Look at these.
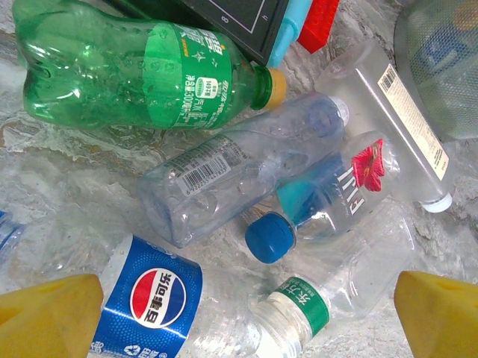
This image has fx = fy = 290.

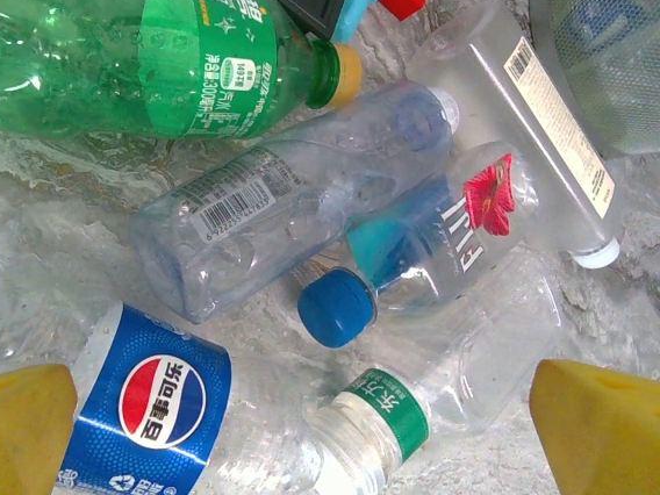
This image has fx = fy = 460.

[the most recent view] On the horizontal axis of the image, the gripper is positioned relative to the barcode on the left.
